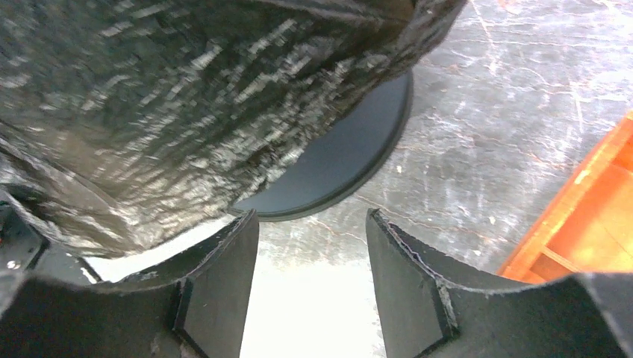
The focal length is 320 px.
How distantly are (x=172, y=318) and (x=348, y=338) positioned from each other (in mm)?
186

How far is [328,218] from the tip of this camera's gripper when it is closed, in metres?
0.108

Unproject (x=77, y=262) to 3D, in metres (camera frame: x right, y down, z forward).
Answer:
(-0.250, 0.086, 0.336)

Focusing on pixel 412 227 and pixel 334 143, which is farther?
pixel 334 143

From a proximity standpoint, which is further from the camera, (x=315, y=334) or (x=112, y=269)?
(x=112, y=269)

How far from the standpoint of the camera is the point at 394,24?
11.4 centimetres

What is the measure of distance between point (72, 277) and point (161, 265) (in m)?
0.330

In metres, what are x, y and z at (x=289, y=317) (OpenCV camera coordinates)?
(-0.019, 0.102, 0.240)

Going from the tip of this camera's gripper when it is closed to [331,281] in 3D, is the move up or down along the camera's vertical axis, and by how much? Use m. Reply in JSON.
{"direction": "down", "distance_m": 0.058}

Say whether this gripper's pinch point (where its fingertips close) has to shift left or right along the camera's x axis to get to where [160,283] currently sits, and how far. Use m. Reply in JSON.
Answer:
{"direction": "left", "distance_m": 0.030}

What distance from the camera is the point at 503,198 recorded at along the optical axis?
0.216 m

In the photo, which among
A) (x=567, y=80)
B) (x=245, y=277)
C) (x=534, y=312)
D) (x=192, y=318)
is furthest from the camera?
(x=567, y=80)

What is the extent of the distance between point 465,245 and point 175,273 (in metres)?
0.194

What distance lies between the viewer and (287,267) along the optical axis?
0.253 meters

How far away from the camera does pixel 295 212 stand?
26.4 cm

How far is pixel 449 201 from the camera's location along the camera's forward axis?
0.747 feet

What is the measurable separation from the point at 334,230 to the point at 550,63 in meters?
0.203

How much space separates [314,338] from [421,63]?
0.771ft

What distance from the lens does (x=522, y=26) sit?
0.829 ft

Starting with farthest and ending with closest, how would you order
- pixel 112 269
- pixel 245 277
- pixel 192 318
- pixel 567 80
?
pixel 112 269, pixel 567 80, pixel 245 277, pixel 192 318

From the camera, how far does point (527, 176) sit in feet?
0.707

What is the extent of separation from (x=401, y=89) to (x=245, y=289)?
211 mm

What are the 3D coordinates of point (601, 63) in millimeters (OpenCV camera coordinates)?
(199, -81, 223)

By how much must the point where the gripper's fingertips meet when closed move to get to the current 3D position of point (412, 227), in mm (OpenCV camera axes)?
(71, 17, 81)

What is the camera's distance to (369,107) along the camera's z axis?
0.272 m

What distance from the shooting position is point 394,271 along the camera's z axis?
3.89 inches

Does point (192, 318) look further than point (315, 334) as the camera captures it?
No
